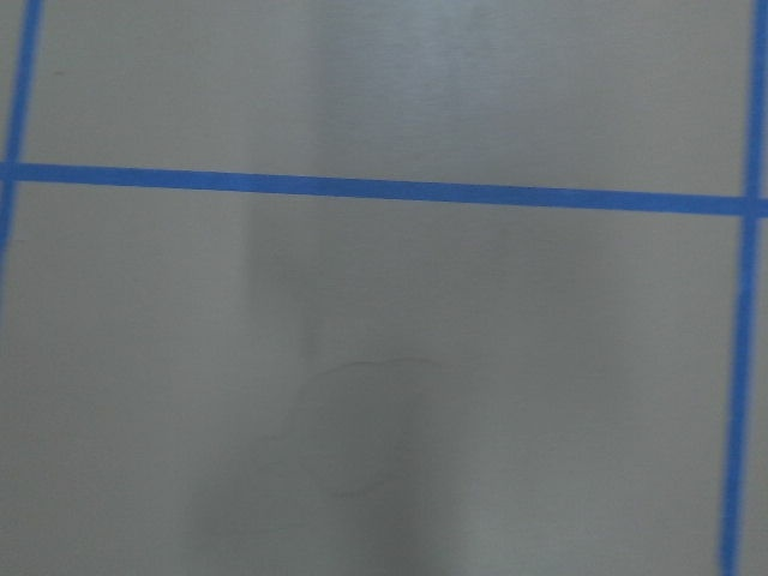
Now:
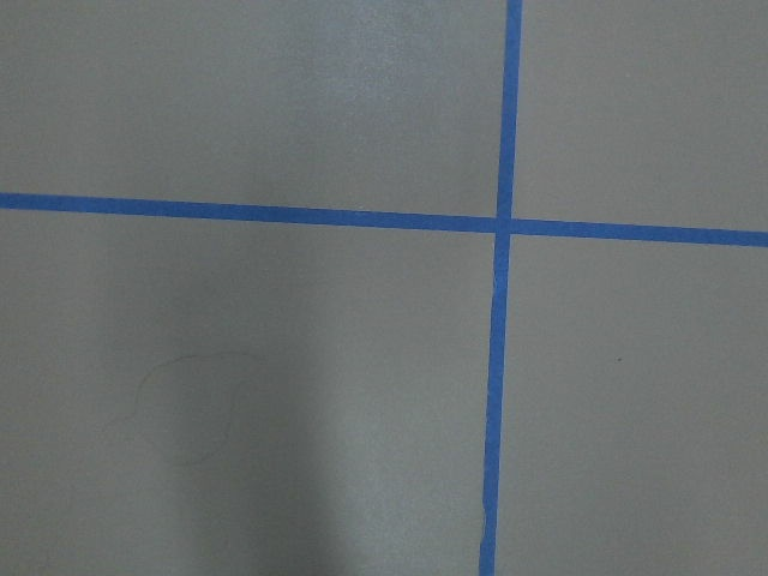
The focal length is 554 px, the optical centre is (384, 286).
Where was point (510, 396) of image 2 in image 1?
[761, 424]
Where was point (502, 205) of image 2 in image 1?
[749, 182]
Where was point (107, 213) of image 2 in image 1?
[267, 189]
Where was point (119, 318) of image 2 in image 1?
[277, 315]
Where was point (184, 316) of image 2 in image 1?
[354, 313]
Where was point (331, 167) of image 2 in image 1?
[535, 135]
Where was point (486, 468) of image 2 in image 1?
[730, 516]
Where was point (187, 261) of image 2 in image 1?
[360, 247]
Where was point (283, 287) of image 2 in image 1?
[474, 281]
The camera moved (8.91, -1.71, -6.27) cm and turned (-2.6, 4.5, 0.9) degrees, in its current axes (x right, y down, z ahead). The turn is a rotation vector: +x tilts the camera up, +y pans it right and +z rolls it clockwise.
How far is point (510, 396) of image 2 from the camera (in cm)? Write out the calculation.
In image 1: (761, 424)
Lens distortion: small
With the camera's turn undone = (761, 424) rotated by (2.6, -4.5, -0.9) degrees = (699, 386)
Parallax in x = 699 − 510 = 189 px
Pixels from centre = 699 − 384 = 315 px
Depth = (focal length × move right − pixels from centre × move ahead) ÷ parallax = (554 × 8.91 − 315 × (-6.27)) ÷ 189 = (4936.14 − (-1975.05)) ÷ 189 = 6911.19 ÷ 189 = 36.6 cm
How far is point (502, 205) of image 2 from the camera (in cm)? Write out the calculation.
In image 1: (749, 182)
Lens distortion: small
With the camera's turn undone = (749, 182) rotated by (2.6, -4.5, -0.9) degrees = (691, 156)
Parallax in x = 691 − 502 = 189 px
Pixels from centre = 691 − 384 = 307 px
Depth = (focal length × move right − pixels from centre × move ahead) ÷ parallax = (554 × 8.91 − 307 × (-6.27)) ÷ 189 = (4936.14 − (-1924.89)) ÷ 189 = 6861.03 ÷ 189 = 36.3 cm
